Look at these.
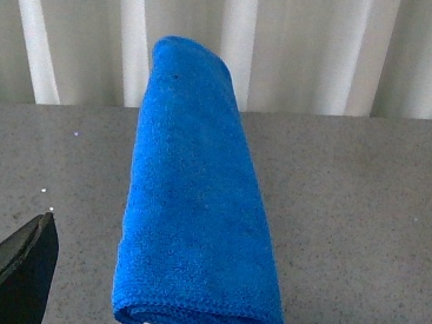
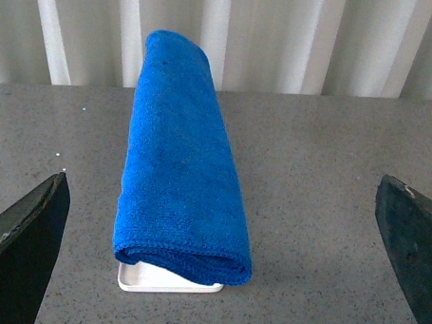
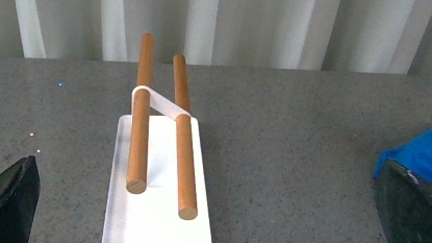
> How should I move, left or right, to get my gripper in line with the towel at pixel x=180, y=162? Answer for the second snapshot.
Left.
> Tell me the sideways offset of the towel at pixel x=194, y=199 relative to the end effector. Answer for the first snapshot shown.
1.2 cm to the left.
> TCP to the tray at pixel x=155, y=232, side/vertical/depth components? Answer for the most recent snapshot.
1.9 cm to the left, 26.7 cm down, 21.2 cm forward.
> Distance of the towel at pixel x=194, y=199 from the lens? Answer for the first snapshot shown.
Approximately 33.1 cm.
